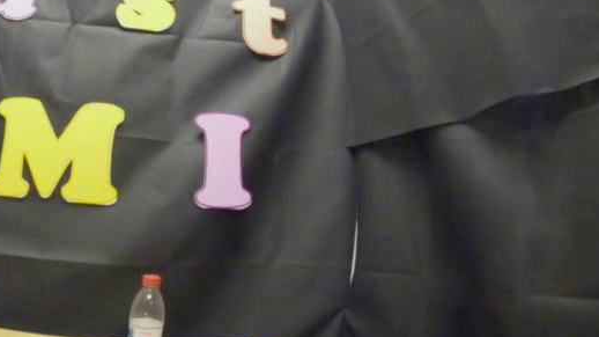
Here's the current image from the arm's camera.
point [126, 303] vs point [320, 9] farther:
Point [320, 9].
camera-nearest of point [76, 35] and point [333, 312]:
Point [76, 35].
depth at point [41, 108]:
827 millimeters.
